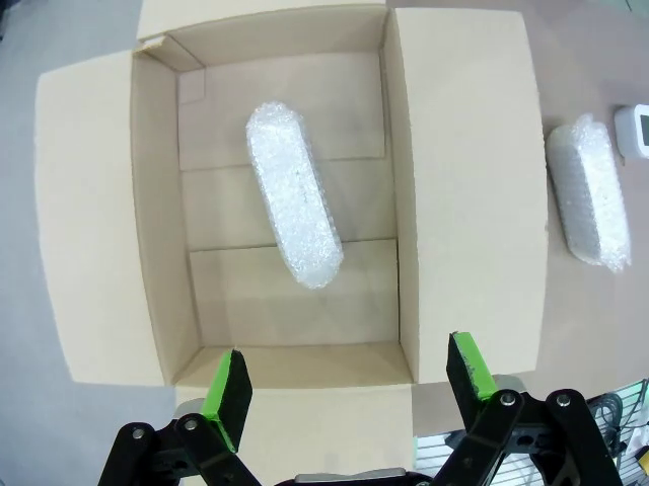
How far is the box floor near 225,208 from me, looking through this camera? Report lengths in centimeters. about 41.0 cm
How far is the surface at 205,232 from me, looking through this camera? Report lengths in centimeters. about 41.6 cm
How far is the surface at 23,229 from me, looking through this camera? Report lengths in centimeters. about 48.6 cm
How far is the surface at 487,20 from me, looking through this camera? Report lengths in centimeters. about 25.6 cm
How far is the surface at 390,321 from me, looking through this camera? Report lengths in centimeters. about 42.0 cm
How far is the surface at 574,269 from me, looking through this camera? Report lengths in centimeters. about 39.9 cm
